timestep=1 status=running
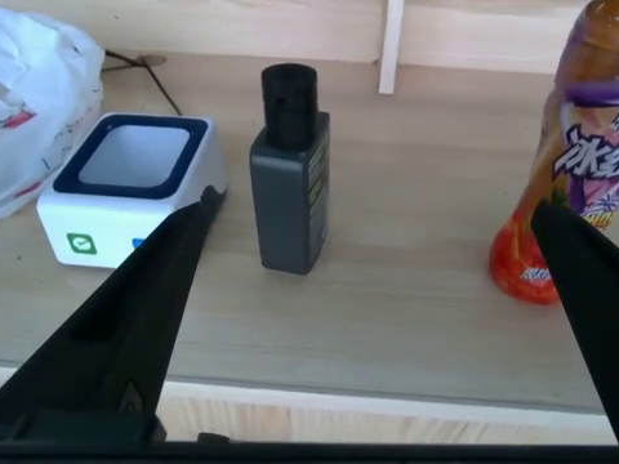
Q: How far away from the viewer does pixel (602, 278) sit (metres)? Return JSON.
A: {"value_m": 0.088}
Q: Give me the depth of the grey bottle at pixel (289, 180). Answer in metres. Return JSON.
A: {"value_m": 0.256}
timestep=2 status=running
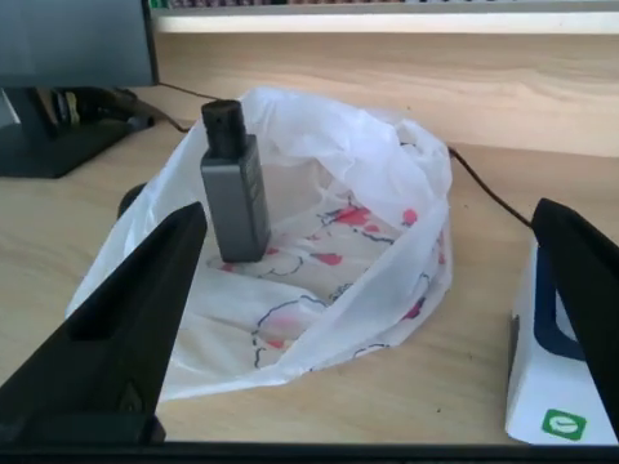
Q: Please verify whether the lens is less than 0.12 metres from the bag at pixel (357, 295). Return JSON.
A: {"value": false}
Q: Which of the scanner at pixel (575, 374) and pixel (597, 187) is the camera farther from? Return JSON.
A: {"value": "pixel (597, 187)"}
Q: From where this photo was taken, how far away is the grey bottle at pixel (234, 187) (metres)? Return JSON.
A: {"value_m": 0.345}
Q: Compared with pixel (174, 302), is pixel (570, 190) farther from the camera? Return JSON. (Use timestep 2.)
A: {"value": true}
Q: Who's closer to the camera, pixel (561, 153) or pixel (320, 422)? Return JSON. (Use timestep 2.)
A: {"value": "pixel (320, 422)"}
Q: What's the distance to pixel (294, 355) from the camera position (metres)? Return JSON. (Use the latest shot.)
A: {"value_m": 0.258}
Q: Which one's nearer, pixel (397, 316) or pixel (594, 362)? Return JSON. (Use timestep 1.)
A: {"value": "pixel (594, 362)"}
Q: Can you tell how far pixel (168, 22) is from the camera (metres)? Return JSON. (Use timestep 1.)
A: {"value_m": 0.622}
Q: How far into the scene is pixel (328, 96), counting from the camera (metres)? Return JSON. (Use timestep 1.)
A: {"value_m": 0.535}
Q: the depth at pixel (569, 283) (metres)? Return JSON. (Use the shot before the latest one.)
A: {"value_m": 0.099}
